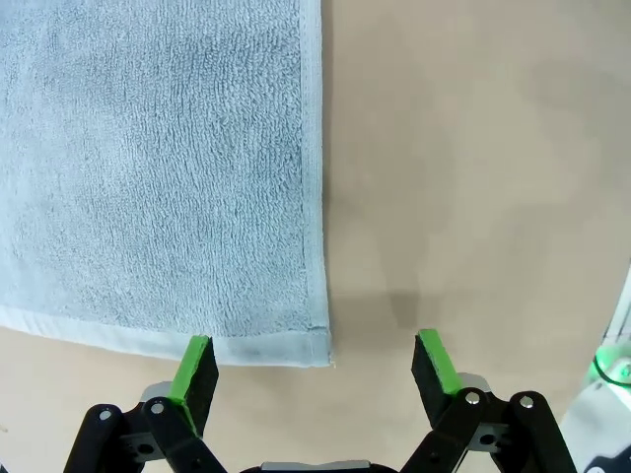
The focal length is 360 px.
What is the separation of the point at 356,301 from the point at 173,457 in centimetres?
9.9

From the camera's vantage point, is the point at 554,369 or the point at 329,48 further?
the point at 554,369

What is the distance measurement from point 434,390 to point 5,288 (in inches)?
9.40

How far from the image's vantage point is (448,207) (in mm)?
135

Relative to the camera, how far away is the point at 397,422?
0.581 ft

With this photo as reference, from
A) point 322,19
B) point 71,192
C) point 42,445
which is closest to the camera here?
point 322,19

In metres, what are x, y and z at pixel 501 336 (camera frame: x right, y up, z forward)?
(0.091, -0.046, 0.155)

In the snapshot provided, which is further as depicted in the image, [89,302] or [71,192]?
[89,302]

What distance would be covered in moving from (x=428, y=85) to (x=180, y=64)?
0.094 meters

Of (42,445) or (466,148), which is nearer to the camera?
(466,148)

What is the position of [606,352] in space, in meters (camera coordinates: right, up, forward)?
(0.354, -0.133, 0.315)

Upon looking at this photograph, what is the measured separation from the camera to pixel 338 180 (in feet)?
0.438

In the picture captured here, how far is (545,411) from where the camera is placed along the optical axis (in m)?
0.079

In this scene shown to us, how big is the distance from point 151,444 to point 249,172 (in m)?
0.102

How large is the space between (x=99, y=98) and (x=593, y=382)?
1.745 feet

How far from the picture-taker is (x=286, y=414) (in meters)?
0.177

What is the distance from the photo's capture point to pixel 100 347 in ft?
0.559

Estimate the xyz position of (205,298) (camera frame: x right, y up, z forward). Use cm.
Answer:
(-4.9, -2.5, 15.4)

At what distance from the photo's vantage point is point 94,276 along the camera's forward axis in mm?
154

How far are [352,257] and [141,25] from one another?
130 mm

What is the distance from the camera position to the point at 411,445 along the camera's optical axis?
0.185 metres

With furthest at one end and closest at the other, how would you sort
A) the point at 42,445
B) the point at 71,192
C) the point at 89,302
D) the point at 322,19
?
the point at 42,445, the point at 89,302, the point at 71,192, the point at 322,19

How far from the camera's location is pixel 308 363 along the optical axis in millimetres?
164
